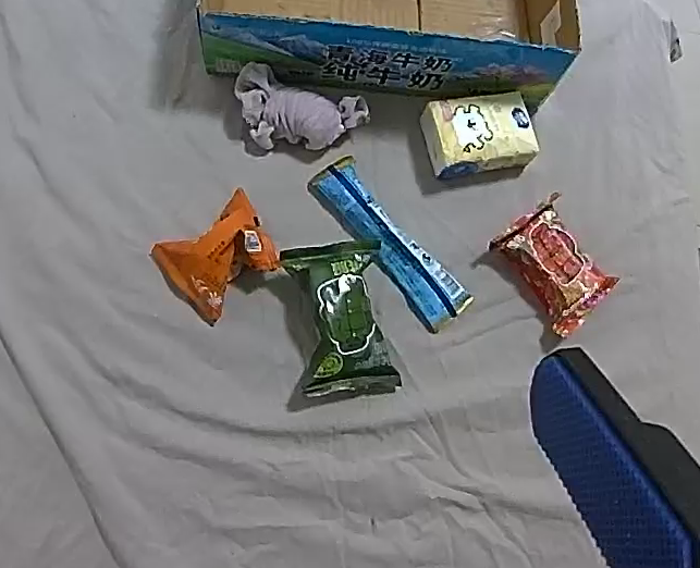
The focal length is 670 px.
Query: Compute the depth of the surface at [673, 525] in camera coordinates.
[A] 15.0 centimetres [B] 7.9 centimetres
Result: B
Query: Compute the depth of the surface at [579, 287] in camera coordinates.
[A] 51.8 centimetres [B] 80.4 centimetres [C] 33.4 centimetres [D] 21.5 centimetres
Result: A
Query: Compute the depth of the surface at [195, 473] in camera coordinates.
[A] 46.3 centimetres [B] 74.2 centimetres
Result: A
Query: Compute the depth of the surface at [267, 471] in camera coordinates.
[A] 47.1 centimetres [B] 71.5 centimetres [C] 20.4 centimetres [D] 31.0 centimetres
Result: A
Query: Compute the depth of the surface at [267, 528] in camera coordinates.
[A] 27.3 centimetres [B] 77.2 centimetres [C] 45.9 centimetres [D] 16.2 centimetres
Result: C
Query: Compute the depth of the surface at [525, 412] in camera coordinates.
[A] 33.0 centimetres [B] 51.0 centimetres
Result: B
